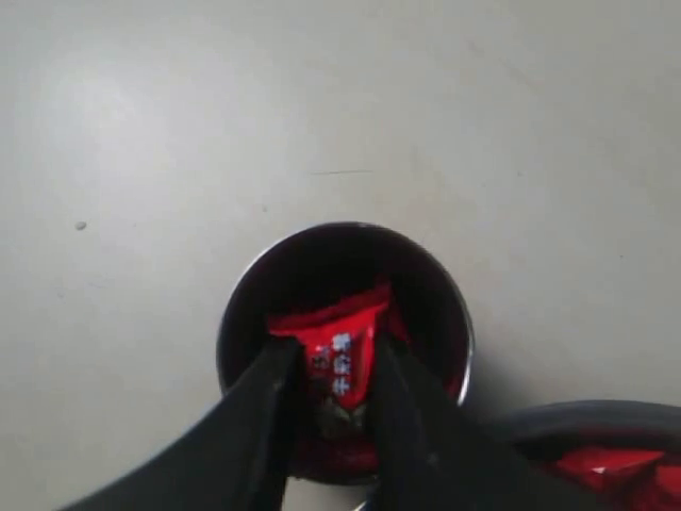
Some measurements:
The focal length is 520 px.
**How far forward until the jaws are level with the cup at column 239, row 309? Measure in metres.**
Ignoring sideways offset, the cup at column 239, row 309 is ahead of the fingertips along the gripper's pointing direction by 0.029 m.

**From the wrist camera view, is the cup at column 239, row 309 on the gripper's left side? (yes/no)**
yes

